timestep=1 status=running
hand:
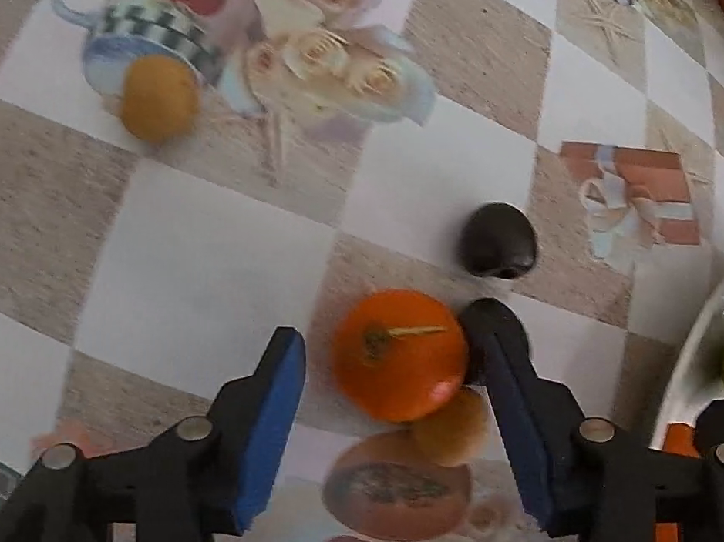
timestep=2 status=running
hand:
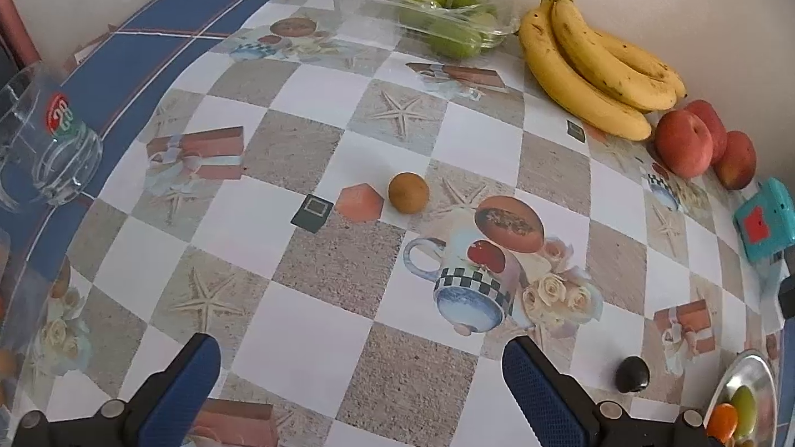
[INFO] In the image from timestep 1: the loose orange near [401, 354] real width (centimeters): 3.7
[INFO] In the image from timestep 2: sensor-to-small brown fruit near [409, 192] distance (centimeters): 20.3
